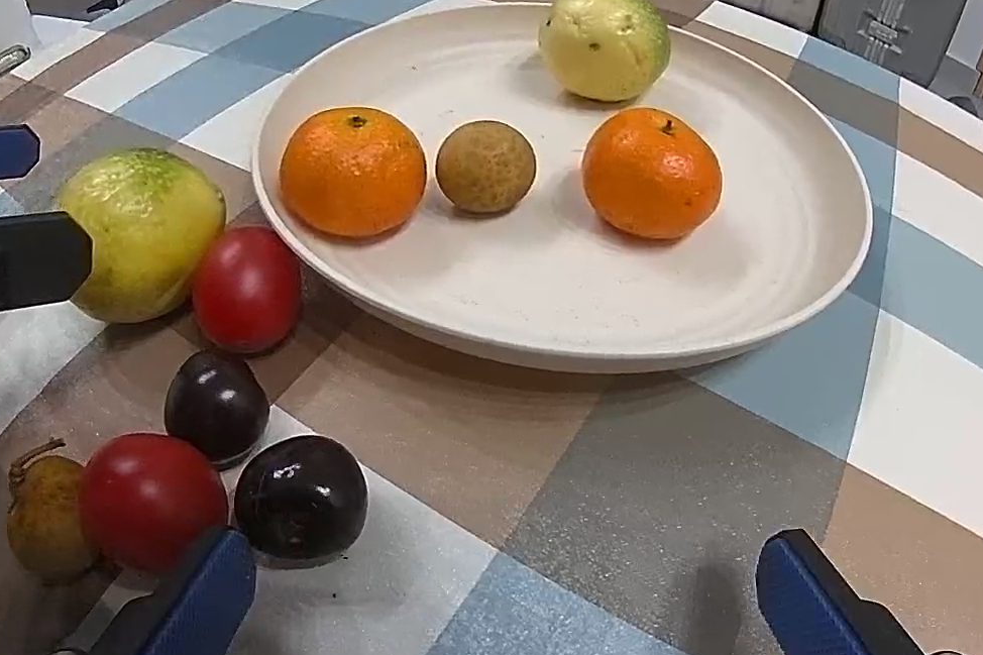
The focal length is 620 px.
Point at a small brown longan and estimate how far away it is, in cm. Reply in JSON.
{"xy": [486, 166], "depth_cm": 18.3}
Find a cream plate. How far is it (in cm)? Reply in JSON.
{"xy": [678, 315], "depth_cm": 18.0}
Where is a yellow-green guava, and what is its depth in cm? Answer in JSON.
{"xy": [605, 44], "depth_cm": 21.8}
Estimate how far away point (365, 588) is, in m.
0.131
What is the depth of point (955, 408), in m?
0.168
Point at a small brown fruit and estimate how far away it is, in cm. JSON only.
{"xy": [47, 517], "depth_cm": 11.0}
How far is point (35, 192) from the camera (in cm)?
21.9
